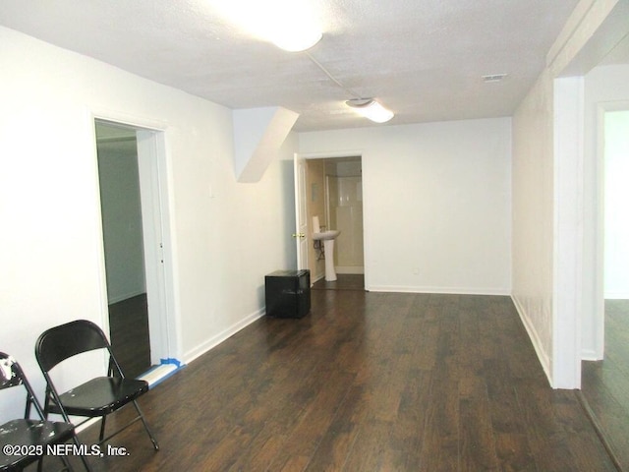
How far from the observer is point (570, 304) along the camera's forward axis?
3.22 metres

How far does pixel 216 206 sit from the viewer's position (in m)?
4.72

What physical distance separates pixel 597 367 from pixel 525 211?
176 cm

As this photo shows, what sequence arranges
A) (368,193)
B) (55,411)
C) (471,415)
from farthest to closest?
(368,193) > (471,415) > (55,411)

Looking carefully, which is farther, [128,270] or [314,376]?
[128,270]

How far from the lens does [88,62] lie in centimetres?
310

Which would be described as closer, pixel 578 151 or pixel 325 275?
pixel 578 151

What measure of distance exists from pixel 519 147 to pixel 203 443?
4.69 meters

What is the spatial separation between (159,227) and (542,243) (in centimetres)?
322

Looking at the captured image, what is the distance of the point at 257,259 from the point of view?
18.7ft

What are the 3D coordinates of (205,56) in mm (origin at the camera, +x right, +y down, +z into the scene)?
(-732, -1209, 3096)

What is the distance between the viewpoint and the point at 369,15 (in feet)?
8.07

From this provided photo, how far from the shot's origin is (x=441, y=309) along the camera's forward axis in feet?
18.8

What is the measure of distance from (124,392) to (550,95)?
3.42 meters

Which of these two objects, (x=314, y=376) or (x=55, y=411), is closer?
(x=55, y=411)

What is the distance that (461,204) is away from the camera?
646 cm

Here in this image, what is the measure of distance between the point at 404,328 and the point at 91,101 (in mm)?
3643

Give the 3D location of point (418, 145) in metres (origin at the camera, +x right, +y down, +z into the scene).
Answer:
(1.48, -1.30, 6.57)

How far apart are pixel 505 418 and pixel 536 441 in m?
0.29

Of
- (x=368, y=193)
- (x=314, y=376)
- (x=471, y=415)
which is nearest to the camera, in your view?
(x=471, y=415)

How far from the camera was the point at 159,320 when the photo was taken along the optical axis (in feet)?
13.3

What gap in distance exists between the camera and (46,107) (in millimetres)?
2781

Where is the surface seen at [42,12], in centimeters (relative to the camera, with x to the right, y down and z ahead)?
(-137, -113, 232)
